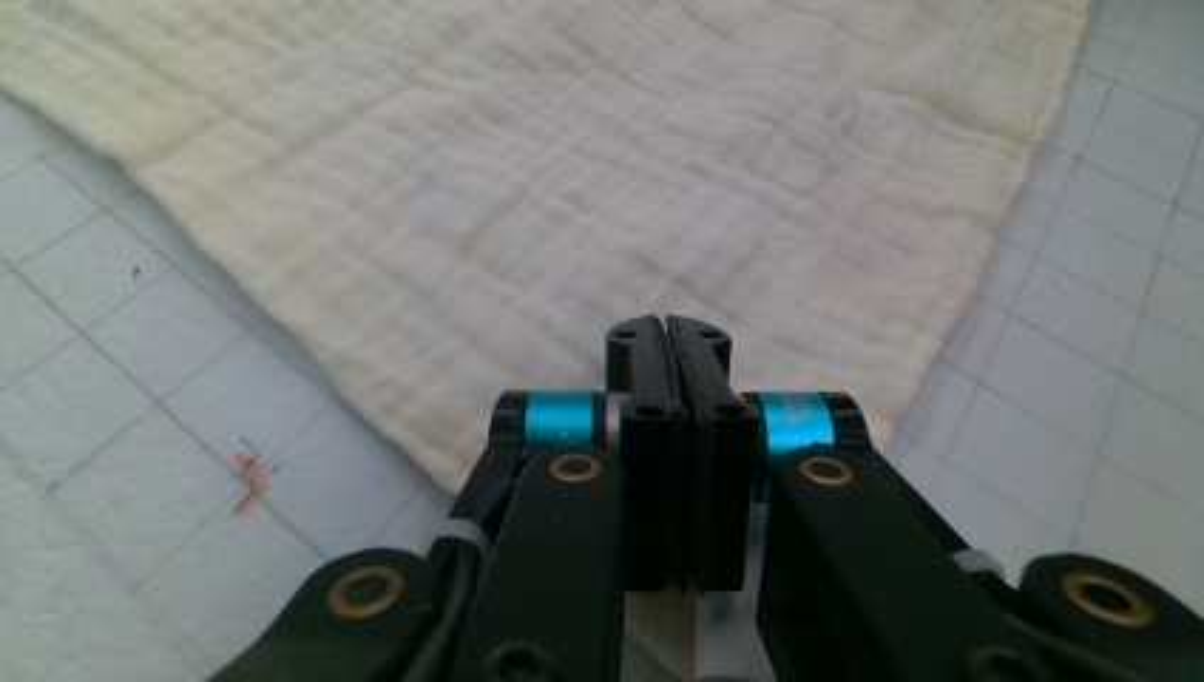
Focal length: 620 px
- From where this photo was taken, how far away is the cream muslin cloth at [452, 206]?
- 0.135 meters
